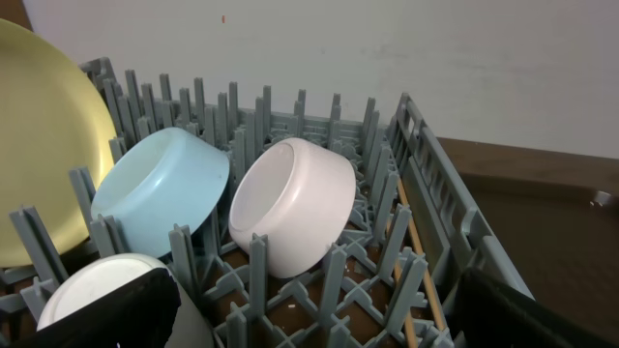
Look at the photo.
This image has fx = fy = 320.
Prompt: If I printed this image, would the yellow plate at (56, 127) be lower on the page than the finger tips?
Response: No.

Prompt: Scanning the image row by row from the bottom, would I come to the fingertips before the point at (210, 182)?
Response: Yes.

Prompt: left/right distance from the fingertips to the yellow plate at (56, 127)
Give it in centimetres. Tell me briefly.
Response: Probably 23.4 cm to the left.

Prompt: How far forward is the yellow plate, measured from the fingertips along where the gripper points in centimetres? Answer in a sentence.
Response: It's 20.3 cm.

